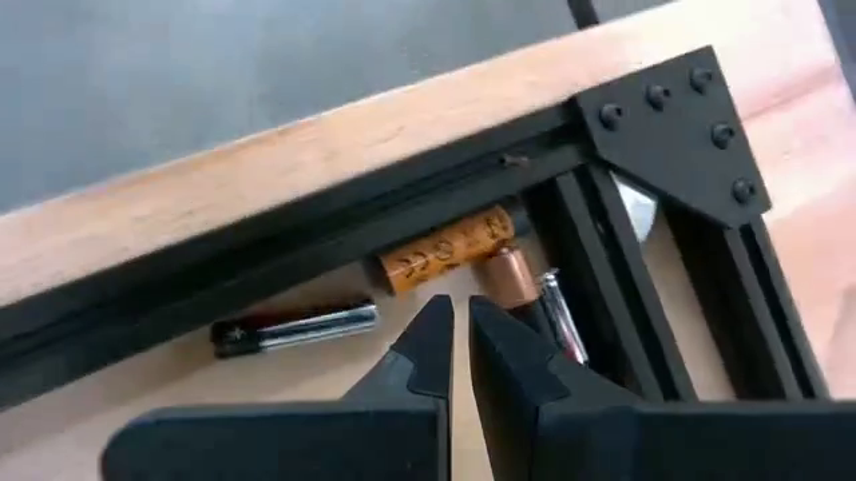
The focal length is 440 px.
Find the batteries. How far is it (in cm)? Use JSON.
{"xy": [442, 254], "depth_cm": 12.9}
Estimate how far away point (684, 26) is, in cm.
17.3
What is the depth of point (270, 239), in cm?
11.1
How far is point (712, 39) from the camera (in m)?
0.179
